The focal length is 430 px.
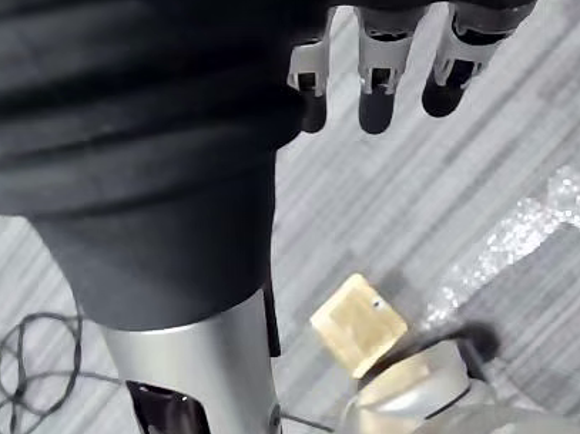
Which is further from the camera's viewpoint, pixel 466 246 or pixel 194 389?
pixel 466 246

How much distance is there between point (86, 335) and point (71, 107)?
0.923 meters

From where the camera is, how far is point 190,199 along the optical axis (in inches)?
2.00

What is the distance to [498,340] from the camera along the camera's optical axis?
1.842ft

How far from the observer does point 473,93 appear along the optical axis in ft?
1.993

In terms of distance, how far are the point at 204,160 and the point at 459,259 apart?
59.3 cm

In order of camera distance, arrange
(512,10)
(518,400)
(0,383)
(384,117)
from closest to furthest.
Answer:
(512,10) → (384,117) → (518,400) → (0,383)

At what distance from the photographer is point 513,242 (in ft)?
1.862

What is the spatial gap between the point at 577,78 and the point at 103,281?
675mm

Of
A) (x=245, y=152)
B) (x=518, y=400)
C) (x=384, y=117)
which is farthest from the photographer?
(x=518, y=400)

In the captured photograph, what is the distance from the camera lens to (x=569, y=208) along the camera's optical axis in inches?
21.69

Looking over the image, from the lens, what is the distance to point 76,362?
2.811ft

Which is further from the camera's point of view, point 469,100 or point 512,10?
point 469,100

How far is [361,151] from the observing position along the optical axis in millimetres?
662

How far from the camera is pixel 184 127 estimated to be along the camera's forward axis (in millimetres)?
47

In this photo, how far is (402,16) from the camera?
13.5 centimetres

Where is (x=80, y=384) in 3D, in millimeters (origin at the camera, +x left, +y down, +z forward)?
(406, 326, 845)

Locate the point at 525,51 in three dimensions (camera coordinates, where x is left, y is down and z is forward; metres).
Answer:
(-0.322, -0.227, 0.592)

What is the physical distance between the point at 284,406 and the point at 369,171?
0.383 meters

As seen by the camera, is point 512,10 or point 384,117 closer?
point 512,10

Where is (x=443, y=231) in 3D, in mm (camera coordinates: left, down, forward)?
(-215, 19, 600)

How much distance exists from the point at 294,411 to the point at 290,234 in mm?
273

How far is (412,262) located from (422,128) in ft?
0.640
